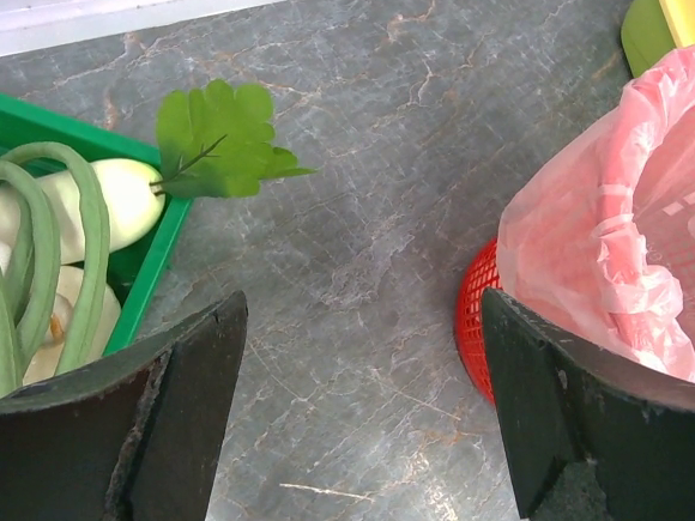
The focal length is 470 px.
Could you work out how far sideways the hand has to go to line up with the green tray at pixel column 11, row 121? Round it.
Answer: 22 centimeters left
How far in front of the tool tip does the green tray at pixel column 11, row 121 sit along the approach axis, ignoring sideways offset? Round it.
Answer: 16 centimeters
